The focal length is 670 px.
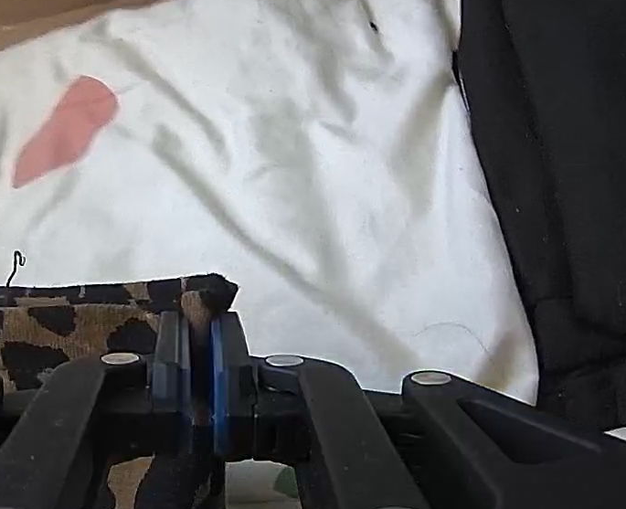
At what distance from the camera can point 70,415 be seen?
78 millimetres

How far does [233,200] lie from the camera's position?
0.298 m

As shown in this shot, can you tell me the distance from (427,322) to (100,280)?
14.3cm

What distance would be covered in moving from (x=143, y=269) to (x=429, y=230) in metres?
0.122

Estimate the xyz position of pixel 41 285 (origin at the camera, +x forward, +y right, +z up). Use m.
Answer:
(0.296, -0.123, -0.016)

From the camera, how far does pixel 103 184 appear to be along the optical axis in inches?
12.68

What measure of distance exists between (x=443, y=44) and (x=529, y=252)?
12.6cm

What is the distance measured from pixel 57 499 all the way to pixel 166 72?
0.321 m

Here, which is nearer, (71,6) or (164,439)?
(164,439)

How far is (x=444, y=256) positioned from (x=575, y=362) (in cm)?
6.5

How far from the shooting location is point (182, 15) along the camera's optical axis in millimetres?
367

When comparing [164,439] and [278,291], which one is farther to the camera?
[278,291]

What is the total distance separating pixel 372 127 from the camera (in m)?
0.300

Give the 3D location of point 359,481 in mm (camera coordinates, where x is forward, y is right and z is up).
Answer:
(68, 5, -23)

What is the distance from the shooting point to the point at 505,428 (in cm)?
8.5

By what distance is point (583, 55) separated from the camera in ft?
0.835

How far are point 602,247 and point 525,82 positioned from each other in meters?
0.082

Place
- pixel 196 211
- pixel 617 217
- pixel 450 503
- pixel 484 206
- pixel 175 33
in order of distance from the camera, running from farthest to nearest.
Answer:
pixel 175 33
pixel 196 211
pixel 484 206
pixel 617 217
pixel 450 503

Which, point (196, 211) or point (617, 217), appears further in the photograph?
point (196, 211)

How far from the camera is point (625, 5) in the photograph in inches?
10.06

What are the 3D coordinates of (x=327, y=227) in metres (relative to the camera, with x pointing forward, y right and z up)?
(0.283, 0.006, 0.011)

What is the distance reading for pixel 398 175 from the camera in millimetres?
284

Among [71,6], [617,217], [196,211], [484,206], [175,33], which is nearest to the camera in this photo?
[617,217]
